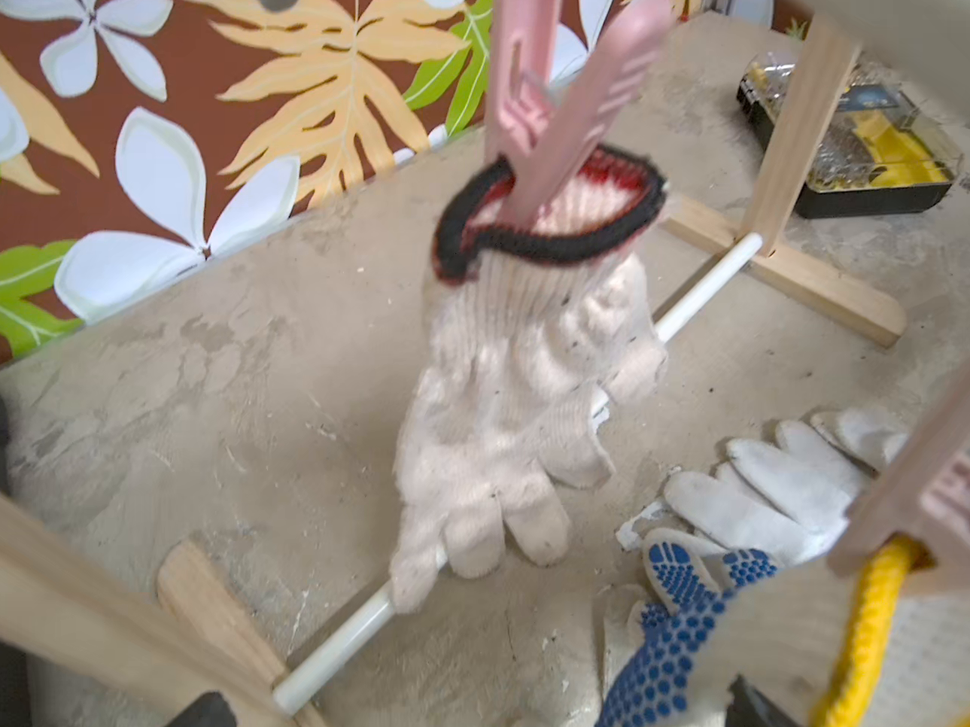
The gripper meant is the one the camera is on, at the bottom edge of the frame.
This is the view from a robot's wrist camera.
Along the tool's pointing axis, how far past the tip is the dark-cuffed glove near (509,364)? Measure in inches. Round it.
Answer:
Looking down the gripper's axis, the fingertips are behind the dark-cuffed glove near (509,364) by 3 inches.
